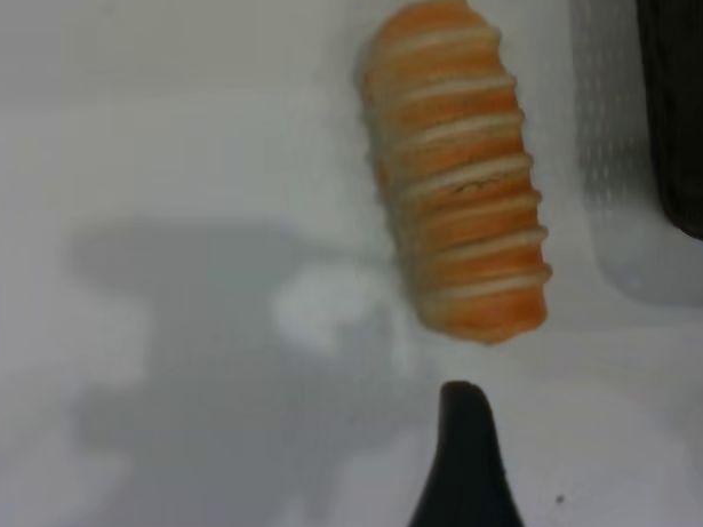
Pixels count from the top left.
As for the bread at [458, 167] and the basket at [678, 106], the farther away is the basket.
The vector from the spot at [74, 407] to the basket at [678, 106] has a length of 29.5 cm.
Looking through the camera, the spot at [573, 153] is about 33.7 cm away.
